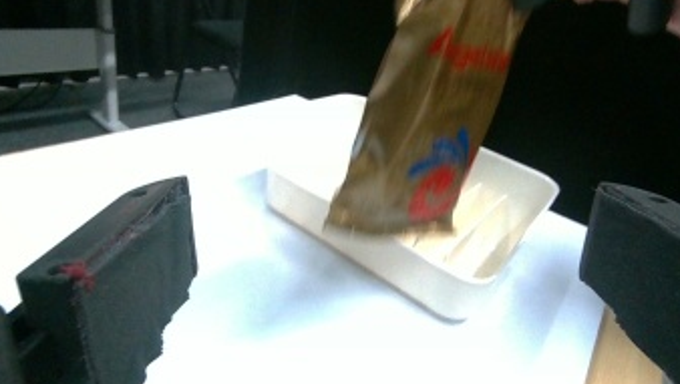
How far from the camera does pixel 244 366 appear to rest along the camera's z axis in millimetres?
269

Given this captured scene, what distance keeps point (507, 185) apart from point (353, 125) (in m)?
0.176

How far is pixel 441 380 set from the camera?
0.288 metres

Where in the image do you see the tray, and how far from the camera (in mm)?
[514,179], 392 mm

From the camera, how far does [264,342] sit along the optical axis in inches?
11.31

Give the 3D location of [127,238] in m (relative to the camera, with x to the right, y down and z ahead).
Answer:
(-0.033, 0.007, 0.068)

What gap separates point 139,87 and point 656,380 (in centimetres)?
235.1

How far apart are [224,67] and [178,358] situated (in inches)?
102.83

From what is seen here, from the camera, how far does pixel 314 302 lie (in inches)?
12.85

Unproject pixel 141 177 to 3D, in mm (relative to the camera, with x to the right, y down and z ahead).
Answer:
(-190, -14, 422)

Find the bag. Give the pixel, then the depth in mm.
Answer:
(431, 95), 208 mm

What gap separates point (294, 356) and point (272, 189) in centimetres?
16.1

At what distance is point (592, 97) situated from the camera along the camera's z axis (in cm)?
71.3

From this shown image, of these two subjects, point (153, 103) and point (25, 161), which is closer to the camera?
point (25, 161)

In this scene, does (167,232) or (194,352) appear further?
(194,352)

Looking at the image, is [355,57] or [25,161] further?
[355,57]

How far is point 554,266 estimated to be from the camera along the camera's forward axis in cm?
42.6

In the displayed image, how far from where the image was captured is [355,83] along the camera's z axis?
1.297 m

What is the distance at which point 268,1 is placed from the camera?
1.428m
